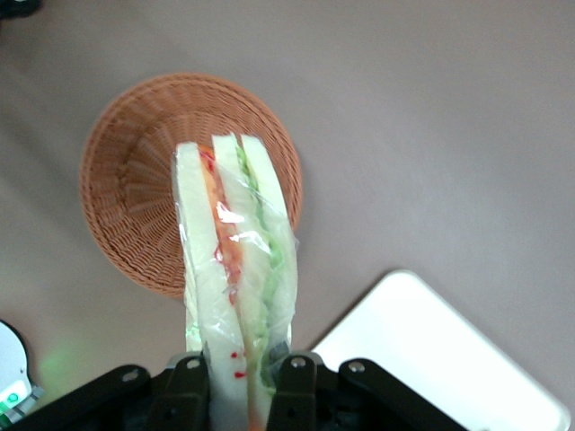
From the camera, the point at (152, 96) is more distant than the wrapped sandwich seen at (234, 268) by 0.319 meters.
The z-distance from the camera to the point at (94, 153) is 0.453 meters.
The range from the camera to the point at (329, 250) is 0.510 meters.
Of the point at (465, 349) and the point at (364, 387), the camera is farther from the point at (465, 349).
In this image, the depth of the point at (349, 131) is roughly 0.483 meters.
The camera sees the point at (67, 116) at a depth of 0.499 meters.
